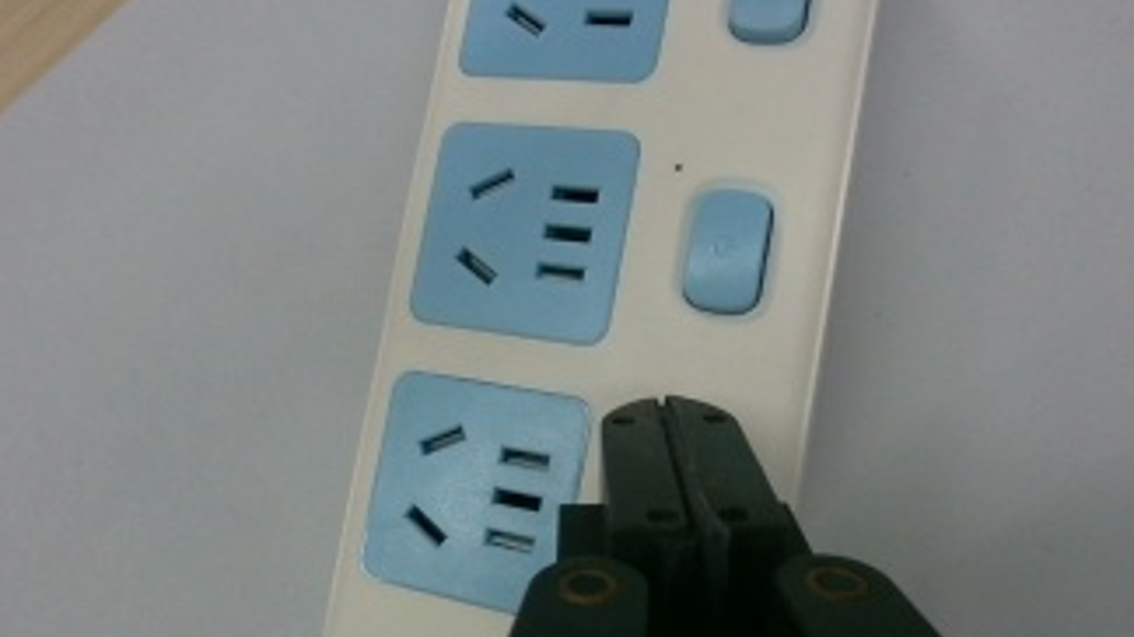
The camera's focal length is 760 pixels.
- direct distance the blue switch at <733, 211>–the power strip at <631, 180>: 1.7cm.
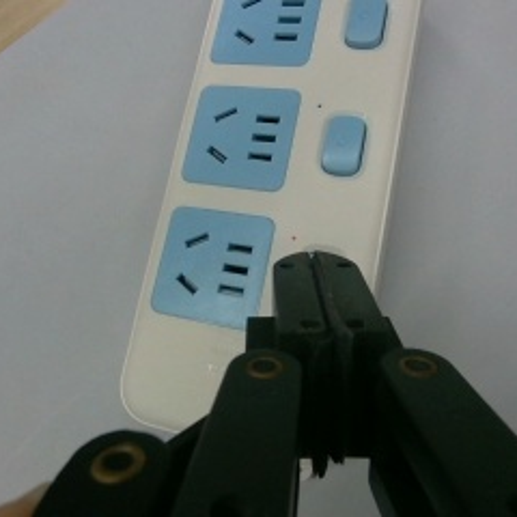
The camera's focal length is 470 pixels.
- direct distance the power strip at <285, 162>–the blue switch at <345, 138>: 1.9cm.
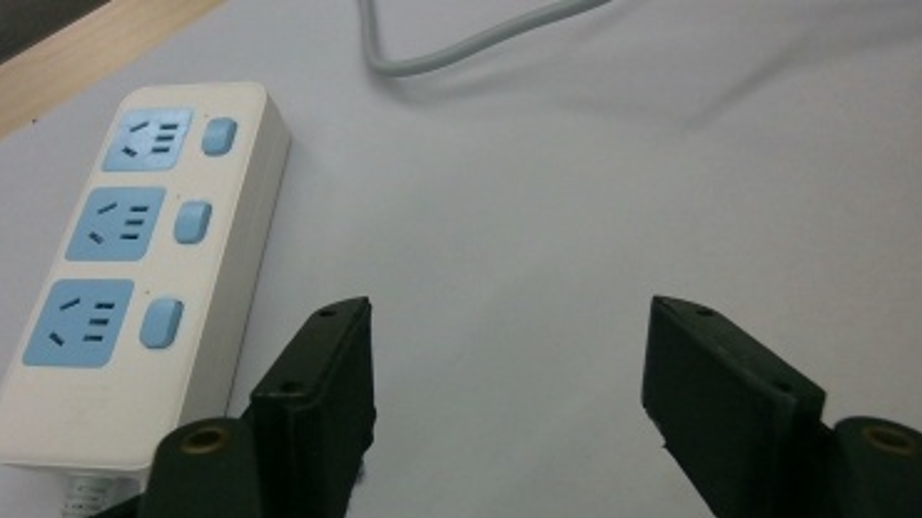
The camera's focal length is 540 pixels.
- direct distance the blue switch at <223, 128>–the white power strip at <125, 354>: 9.9cm.
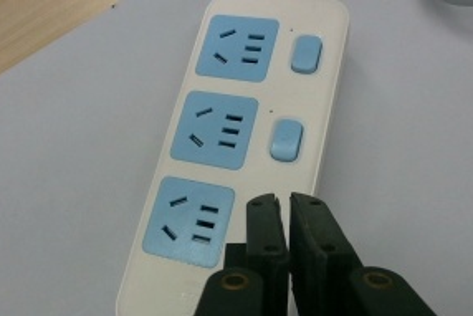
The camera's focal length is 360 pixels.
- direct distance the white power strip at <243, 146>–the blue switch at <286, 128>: 2.0cm.
